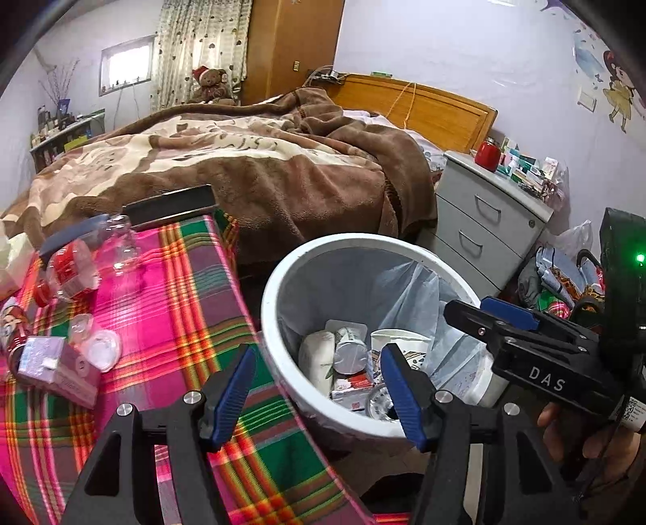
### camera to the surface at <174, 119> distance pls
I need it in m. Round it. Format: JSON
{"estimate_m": 0.95}

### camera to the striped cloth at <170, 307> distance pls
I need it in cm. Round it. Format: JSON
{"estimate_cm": 20}

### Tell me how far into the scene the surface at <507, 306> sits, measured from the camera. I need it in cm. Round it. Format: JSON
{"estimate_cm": 16}

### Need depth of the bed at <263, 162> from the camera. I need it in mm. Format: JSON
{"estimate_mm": 556}

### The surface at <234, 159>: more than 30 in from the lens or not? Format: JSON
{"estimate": false}

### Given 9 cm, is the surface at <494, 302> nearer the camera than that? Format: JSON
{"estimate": false}

